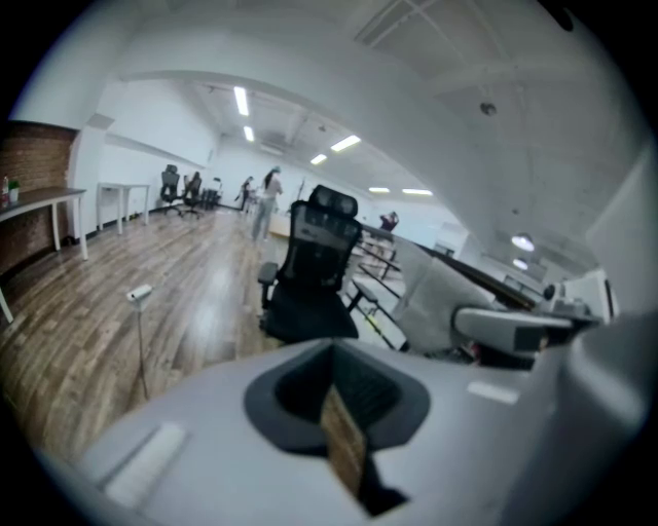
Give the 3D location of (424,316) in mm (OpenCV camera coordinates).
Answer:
(88, 51, 128)

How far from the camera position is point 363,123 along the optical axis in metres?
1.44

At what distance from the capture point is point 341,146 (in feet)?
11.62

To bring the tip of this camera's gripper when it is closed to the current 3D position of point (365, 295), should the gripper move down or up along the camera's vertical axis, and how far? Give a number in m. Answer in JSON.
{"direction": "down", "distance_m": 0.128}

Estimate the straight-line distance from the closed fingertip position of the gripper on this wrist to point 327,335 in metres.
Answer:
0.67

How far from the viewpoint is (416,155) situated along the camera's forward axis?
5.608 feet

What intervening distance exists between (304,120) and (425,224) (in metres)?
5.17

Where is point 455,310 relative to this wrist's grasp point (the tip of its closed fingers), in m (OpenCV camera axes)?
(0.105, -0.011, 0.003)

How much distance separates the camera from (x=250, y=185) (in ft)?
16.59

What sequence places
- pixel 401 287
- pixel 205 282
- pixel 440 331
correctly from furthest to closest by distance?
1. pixel 401 287
2. pixel 205 282
3. pixel 440 331

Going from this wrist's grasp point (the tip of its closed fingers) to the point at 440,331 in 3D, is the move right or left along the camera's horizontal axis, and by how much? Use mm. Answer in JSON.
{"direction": "right", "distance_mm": 94}

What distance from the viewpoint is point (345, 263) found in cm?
111.4

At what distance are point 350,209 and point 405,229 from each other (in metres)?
5.41

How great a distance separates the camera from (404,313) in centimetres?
13.9

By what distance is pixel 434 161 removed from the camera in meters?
1.67

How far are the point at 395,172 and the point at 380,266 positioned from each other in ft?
12.79

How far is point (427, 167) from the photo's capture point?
1899mm

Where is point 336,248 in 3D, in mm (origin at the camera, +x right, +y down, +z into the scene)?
(45, -107, 1076)

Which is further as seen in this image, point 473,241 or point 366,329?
point 473,241

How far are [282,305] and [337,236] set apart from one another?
586 mm

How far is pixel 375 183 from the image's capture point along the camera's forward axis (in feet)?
18.74

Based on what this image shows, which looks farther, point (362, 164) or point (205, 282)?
point (362, 164)

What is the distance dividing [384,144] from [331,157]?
4274mm

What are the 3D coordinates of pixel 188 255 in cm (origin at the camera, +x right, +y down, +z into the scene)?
(-185.4, -10.6, 159.8)

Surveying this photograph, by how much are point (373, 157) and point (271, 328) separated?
541.4cm

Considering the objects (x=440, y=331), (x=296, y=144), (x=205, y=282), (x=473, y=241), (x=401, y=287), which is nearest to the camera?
(x=440, y=331)

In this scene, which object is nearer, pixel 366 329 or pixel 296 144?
pixel 366 329
